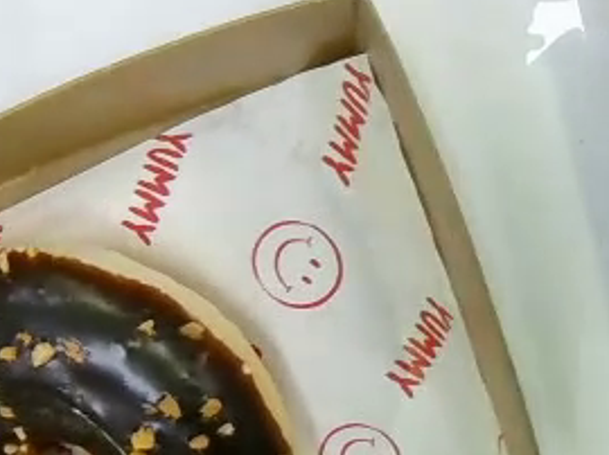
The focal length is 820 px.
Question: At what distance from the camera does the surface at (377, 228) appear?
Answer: Roughly 15.1 cm.

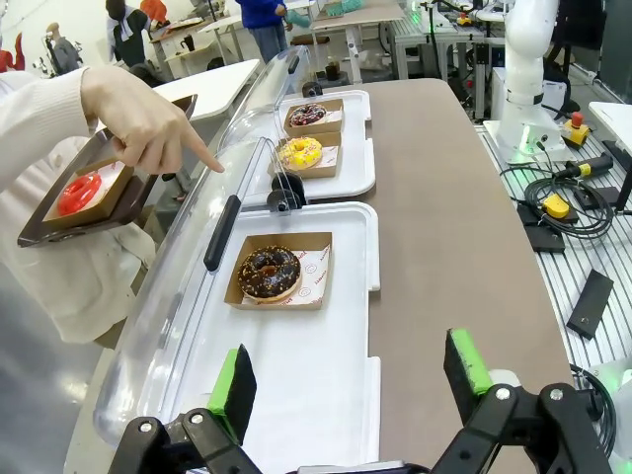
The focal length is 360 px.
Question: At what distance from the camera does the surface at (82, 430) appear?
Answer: Roughly 125.8 cm.

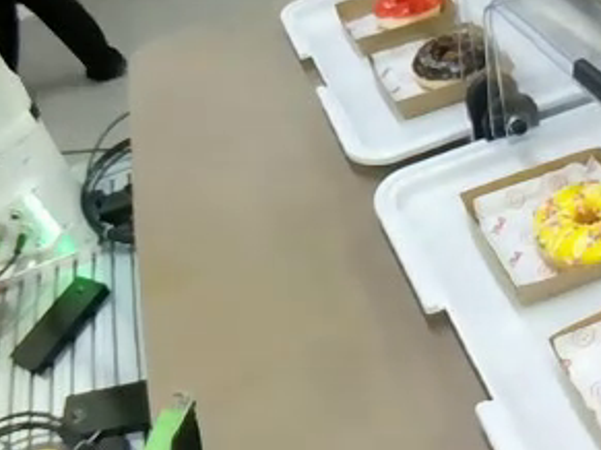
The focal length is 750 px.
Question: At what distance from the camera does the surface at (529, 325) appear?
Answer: Roughly 54.7 cm.

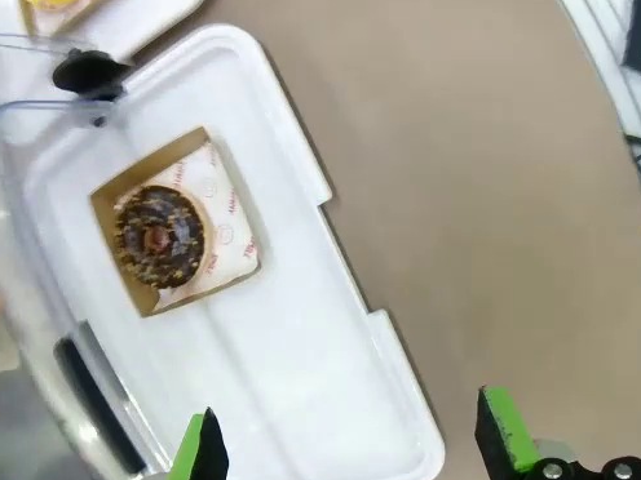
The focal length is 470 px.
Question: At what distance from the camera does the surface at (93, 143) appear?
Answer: Roughly 42.1 cm.

